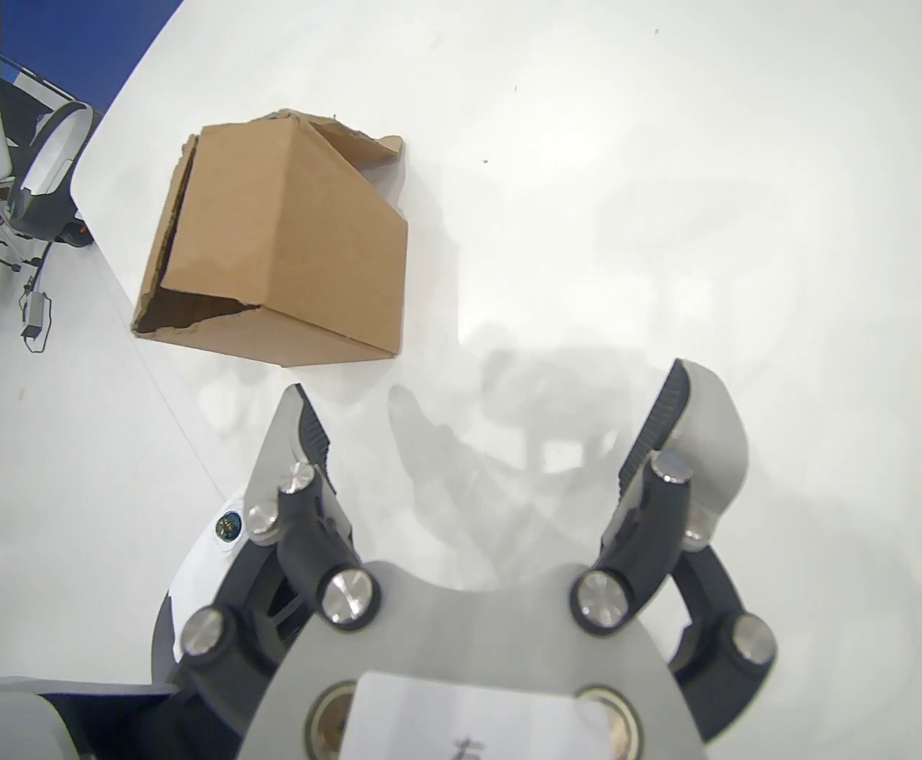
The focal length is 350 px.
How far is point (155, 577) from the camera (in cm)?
104.4
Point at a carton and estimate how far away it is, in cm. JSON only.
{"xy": [287, 237], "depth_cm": 11.9}
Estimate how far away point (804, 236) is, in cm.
13.7
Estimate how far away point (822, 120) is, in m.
0.141
